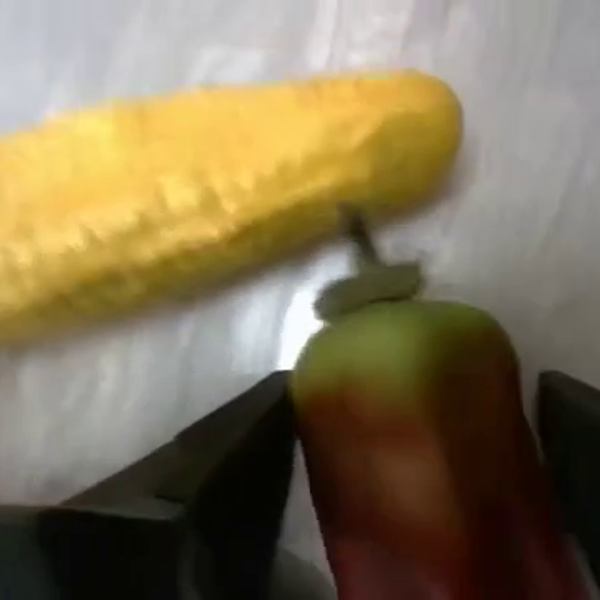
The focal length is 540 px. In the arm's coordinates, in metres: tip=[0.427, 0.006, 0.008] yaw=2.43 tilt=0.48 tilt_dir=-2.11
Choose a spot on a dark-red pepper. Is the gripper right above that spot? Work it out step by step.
Dark-red pepper: at (405, 450)
Where the gripper would land: (418, 399)
Error right in the picture ≈ -0.001 m
Error up in the picture ≈ -0.006 m
Picture right, in the arm's axes = (cos(yaw), sin(yaw)) = (cos(2.43), sin(2.43)) = (-0.757, 0.653)
Picture up, in the arm's axes = (-sin(yaw), cos(yaw)) = (-0.653, -0.757)
Move = error right × picture right + error up × picture up = -0.001 × (-0.757, 0.653) + (-0.006) × (-0.653, -0.757) = (0.005, 0.004) m
Target = tip + move = (0.427, 0.006) + (0.005, 0.004) = (0.432, 0.010) m
Distance to move = √(0.005² + 0.004²) = 0.006 m
Lined up (within 0.02 m)? 0.006 < 0.02, so yes
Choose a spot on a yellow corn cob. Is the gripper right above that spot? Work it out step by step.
Yellow corn cob: at (149, 200)
Where the gripper would land: (418, 399)
Error right in the picture ≈ -0.045 m
Error up in the picture ≈ 0.035 m
Picture right, in the arm's axes = (cos(yaw), sin(yaw)) = (cos(2.43), sin(2.43)) = (-0.757, 0.653)
Picture up, in the arm's axes = (-sin(yaw), cos(yaw)) = (-0.653, -0.757)
Move = error right × picture right + error up × picture up = -0.045 × (-0.757, 0.653) + 0.035 × (-0.653, -0.757) = (0.011, -0.056) m
Target = tip + move = (0.427, 0.006) + (0.011, -0.056) = (0.438, -0.050) m
Distance to move = √(0.011² + (-0.056)²) = 0.057 m
Lined up (within 0.02 m)? 0.057 ≥ 0.02, so no
